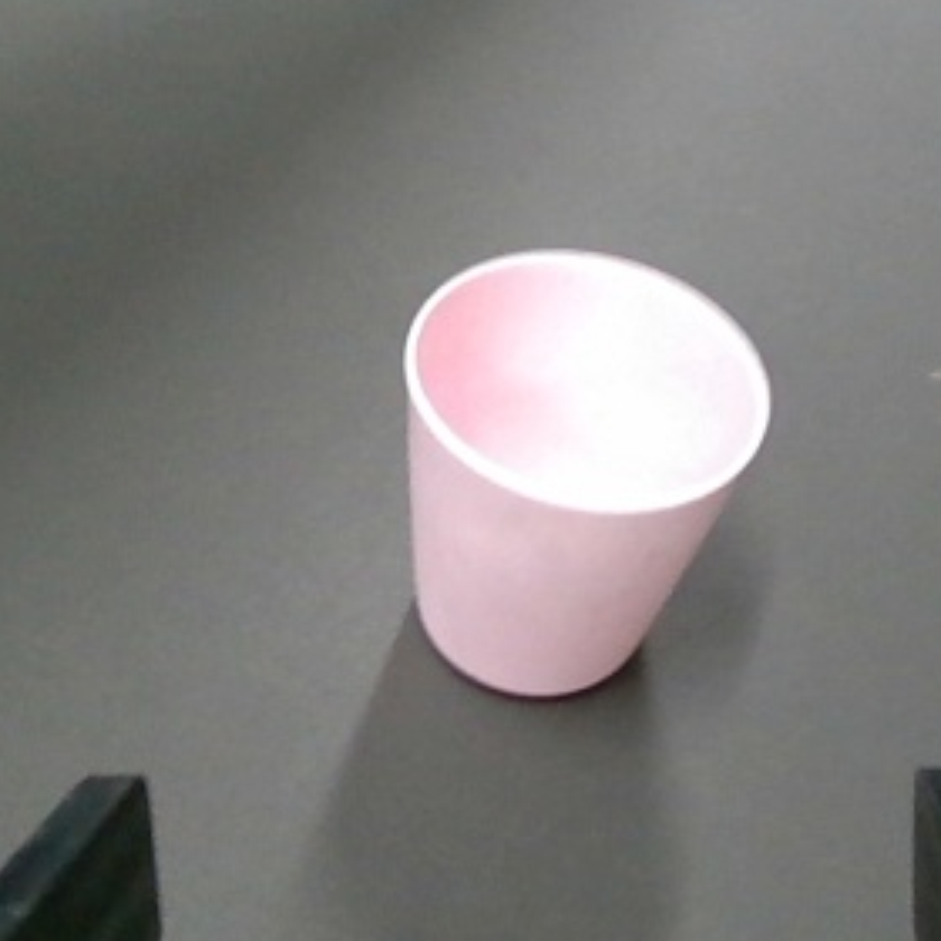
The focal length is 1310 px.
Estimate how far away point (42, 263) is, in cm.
37.8
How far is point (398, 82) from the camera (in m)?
0.49
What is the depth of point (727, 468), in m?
0.26
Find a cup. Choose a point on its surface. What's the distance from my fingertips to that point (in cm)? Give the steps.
Where the fingertips would meet: at (540, 859), depth ≈ 16.4 cm
Cup: at (586, 394), depth ≈ 30.8 cm
Ahead = object depth − fingertip depth = 30.8 − 16.4 = 14.4 cm
Right of the fingertips ≈ 0.2 cm
Down from the fingertips ≈ -5.6 cm
Total distance = √(ahead² + right² + down²) = √(14.4² + 0.2² + (-5.6)²) = 15.5 cm
